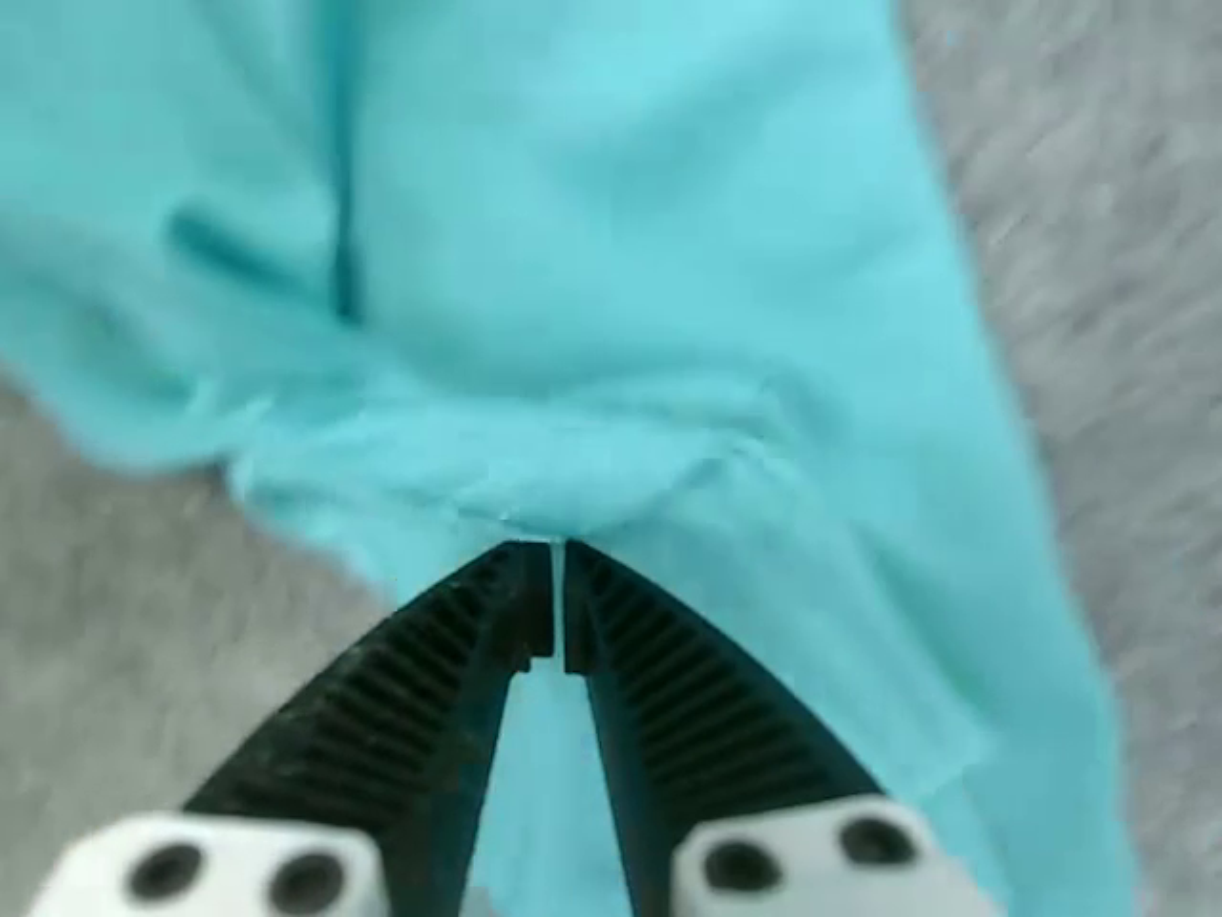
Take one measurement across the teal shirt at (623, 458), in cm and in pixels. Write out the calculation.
Actual size ~ 16.2 cm
Endpoints: (96, 458), (1037, 458)
Size in pixels = 1037 - 96 = 941 px
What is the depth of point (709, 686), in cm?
10.0
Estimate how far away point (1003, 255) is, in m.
0.14
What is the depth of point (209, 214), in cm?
12.9
